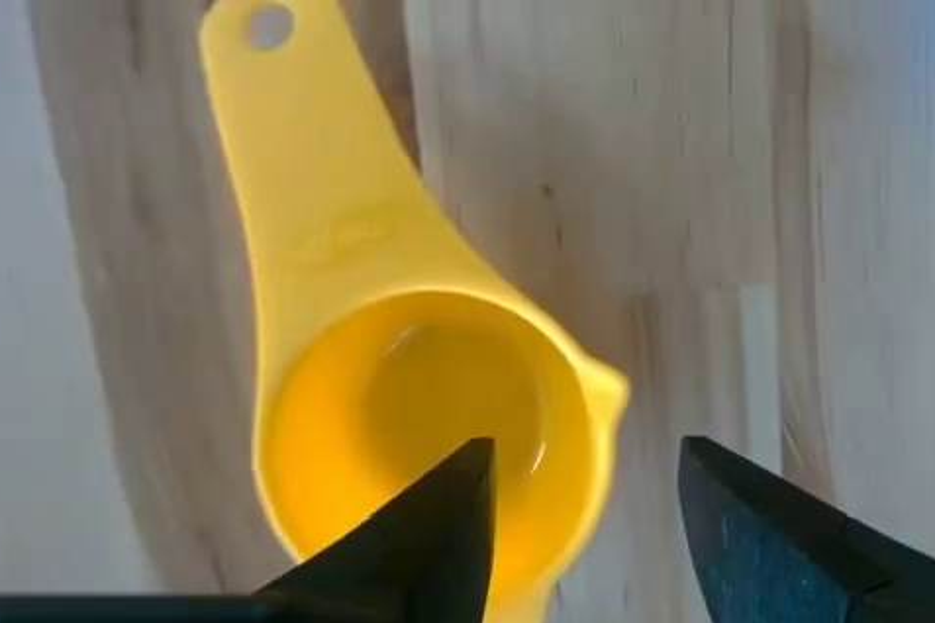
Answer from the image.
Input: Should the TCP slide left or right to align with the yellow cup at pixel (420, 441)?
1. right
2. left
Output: 2. left
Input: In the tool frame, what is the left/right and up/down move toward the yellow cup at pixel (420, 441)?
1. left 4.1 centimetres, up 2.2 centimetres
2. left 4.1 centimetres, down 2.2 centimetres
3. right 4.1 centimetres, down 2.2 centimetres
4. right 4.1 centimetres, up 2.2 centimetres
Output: 2. left 4.1 centimetres, down 2.2 centimetres
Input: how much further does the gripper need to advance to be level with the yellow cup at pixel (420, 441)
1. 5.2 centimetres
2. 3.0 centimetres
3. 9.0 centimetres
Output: 1. 5.2 centimetres
